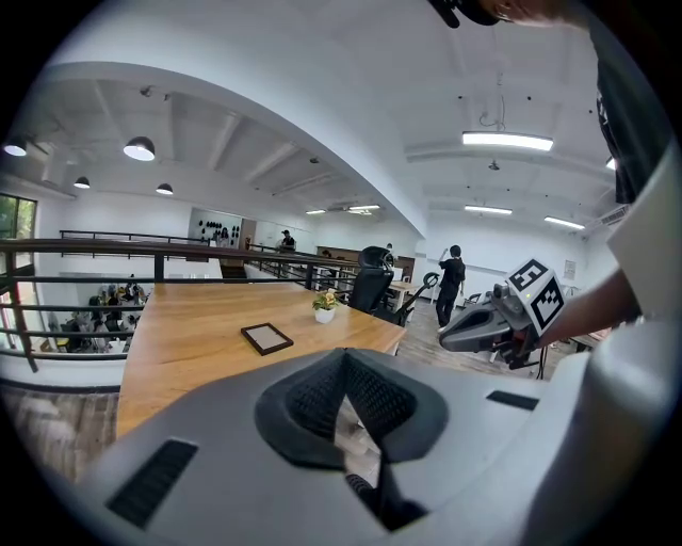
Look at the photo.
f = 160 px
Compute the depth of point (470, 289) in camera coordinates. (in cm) about 425.2 centimeters
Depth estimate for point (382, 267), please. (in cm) about 121.7 centimeters
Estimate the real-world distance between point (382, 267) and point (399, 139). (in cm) about 284.2 centimeters
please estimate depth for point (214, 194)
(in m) about 4.073 meters
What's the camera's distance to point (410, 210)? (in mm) about 3549 millimeters
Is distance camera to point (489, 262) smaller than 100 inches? no
